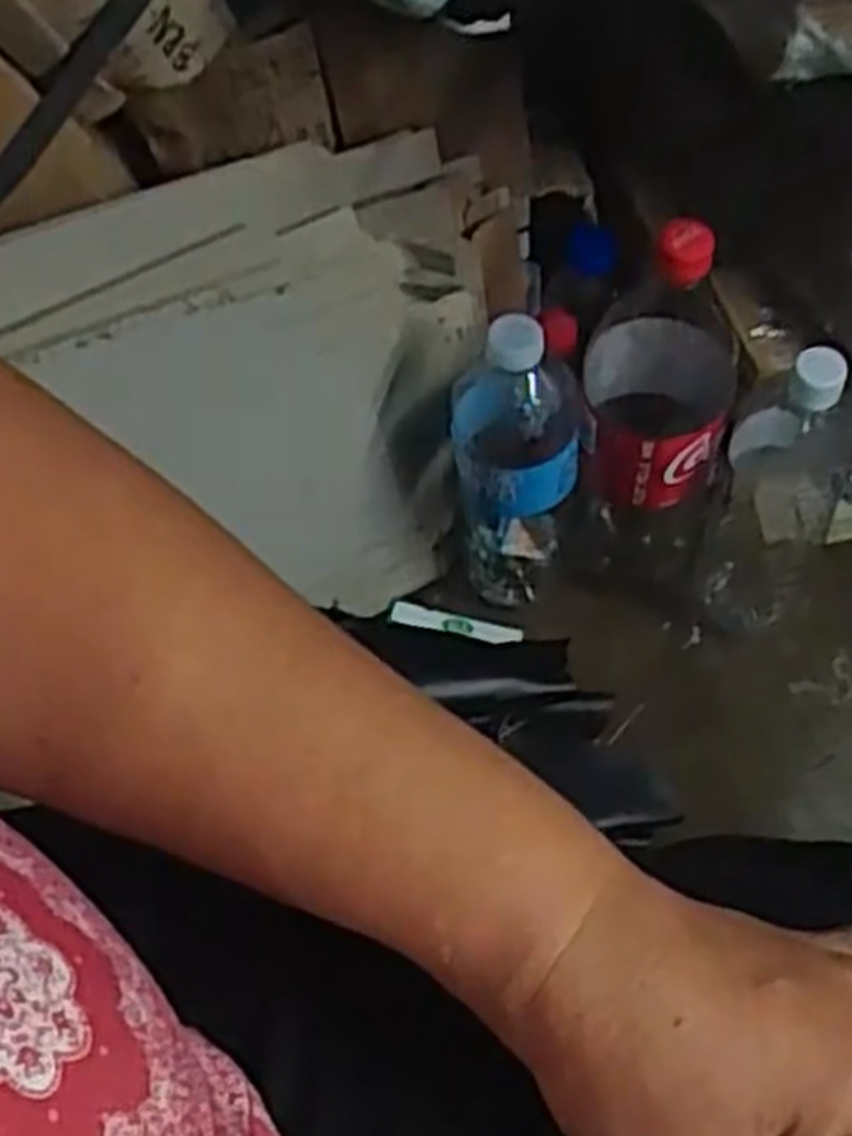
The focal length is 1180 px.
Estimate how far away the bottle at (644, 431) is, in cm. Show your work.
Edge pixels: (694, 219), (613, 584)
Actual span ≈ 24.4 cm
Span in pixels = √((694 - 613)² + (584 - 219)²) = 374 px
Distance = focal length · actual span / span in pixels = 1180 · 24.4 / 374 = 77.0 cm
